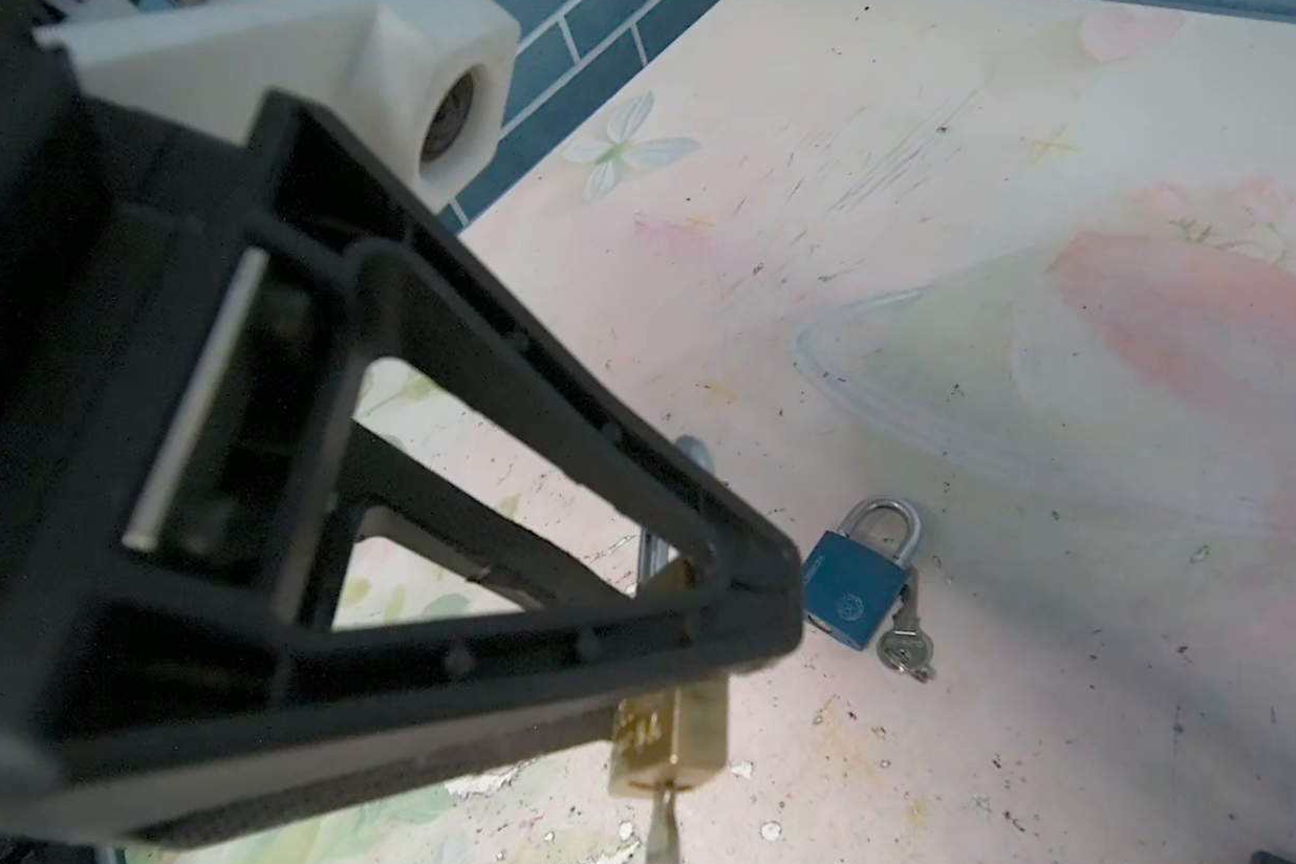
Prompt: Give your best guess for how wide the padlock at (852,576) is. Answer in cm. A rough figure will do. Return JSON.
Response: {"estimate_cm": 4}

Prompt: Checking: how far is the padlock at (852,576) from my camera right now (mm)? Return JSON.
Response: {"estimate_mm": 284}

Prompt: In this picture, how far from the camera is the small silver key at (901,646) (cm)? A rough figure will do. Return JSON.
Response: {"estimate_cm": 28}

